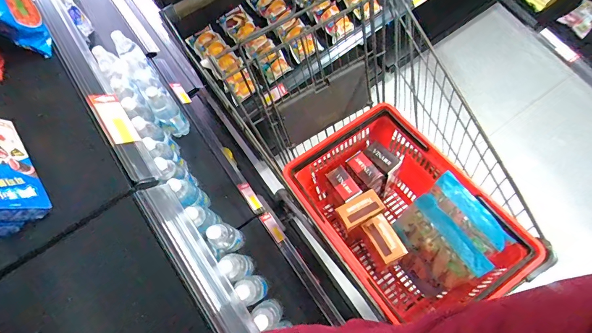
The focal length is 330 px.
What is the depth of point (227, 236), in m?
0.862
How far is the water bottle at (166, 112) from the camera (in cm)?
101.4
